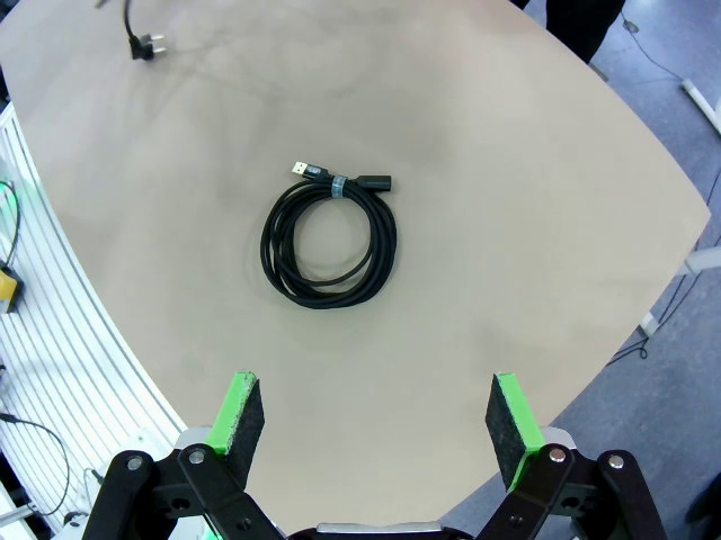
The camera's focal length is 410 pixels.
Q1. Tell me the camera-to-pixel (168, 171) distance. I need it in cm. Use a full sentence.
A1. Pixel (168, 171) lies at roughly 40.9 centimeters from the camera.

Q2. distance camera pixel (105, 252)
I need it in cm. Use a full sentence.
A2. Pixel (105, 252) is at a depth of 40.7 centimeters.

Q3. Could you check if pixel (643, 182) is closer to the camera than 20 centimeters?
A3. no

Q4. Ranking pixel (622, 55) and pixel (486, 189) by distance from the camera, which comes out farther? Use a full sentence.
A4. Between pixel (622, 55) and pixel (486, 189), the one lying at greater depth is pixel (622, 55).

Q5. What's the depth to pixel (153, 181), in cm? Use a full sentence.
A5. The distance from the camera to pixel (153, 181) is 40.9 centimeters.

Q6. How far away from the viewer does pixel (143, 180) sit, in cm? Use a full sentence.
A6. Pixel (143, 180) has a depth from the camera of 41.1 centimeters.

